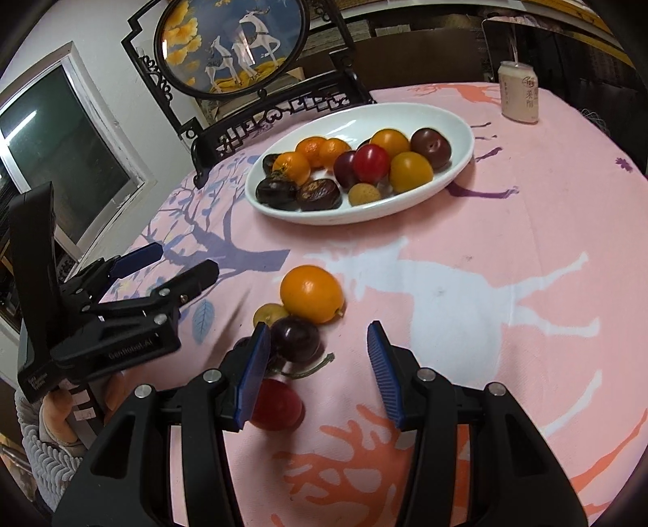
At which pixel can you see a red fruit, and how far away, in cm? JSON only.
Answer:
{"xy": [278, 404], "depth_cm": 10.9}

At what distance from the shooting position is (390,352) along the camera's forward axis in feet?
0.302

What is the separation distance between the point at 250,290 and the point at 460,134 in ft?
0.829

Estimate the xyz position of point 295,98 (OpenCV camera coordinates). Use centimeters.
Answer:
(-4.9, -32.4, 40.7)

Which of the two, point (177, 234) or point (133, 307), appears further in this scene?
point (177, 234)

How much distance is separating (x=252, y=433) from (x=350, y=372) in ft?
0.235

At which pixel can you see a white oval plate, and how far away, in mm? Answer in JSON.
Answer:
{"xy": [458, 122], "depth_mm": 207}

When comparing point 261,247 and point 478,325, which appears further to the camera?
point 261,247

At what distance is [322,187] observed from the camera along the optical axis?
0.680ft

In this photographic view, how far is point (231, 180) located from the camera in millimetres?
385

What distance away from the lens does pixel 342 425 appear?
0.110 m

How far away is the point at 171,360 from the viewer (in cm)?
18.3

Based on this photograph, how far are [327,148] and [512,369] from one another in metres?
0.245

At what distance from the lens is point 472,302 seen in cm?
12.7

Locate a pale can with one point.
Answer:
(519, 92)

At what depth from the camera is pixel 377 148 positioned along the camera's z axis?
175mm

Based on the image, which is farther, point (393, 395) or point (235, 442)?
point (235, 442)

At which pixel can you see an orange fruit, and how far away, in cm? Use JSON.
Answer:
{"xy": [311, 293], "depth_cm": 14.6}

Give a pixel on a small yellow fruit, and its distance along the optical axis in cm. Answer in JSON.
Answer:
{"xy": [270, 313], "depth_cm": 15.2}

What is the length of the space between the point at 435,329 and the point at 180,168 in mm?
1483

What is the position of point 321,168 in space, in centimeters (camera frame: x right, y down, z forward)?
(0.1, -11.1, 27.4)

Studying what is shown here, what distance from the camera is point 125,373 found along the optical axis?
19.3 cm

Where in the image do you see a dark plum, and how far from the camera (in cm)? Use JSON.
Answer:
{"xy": [296, 339], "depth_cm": 13.4}
